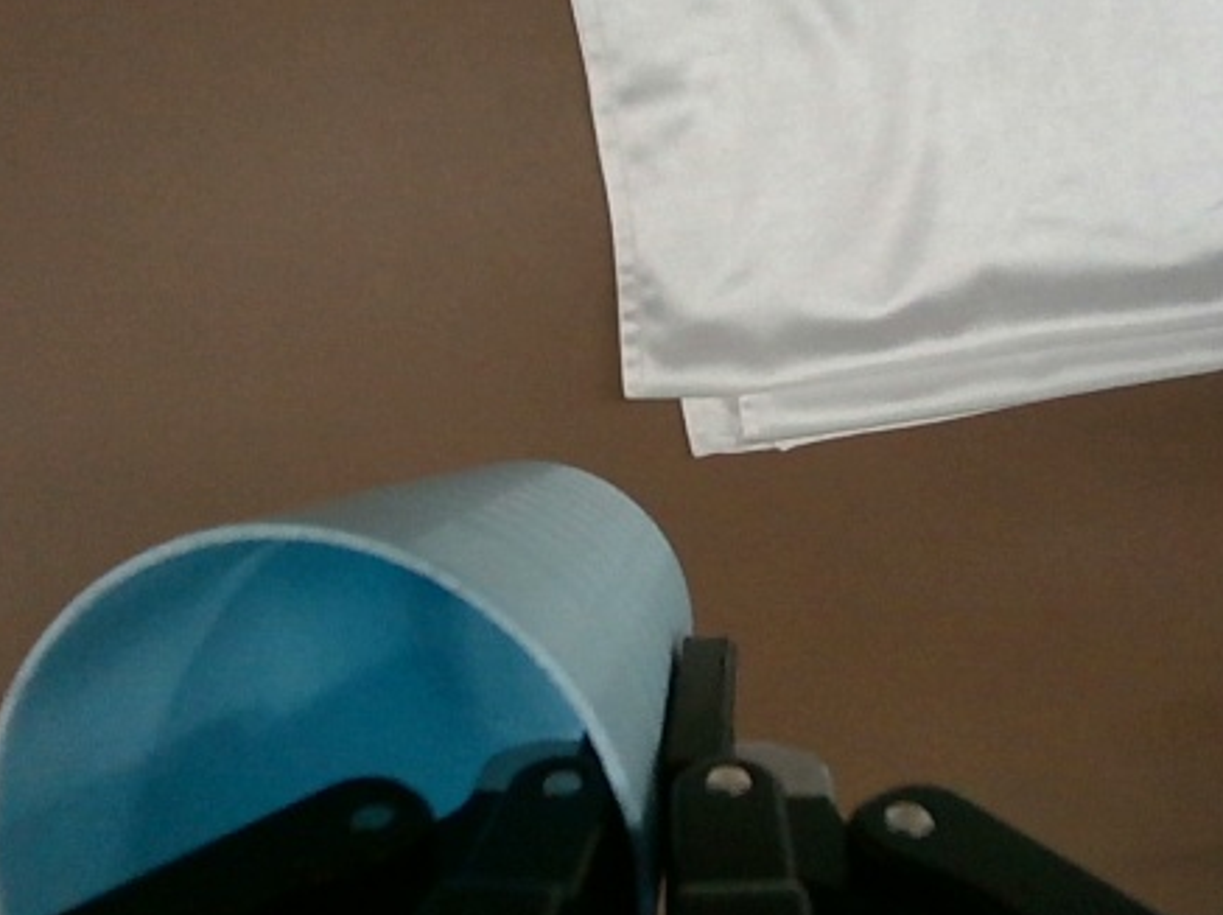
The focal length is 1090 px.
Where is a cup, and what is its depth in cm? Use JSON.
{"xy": [342, 672], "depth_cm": 17.9}
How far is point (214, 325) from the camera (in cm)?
58.7
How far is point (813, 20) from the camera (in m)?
0.529
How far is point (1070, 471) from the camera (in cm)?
54.6
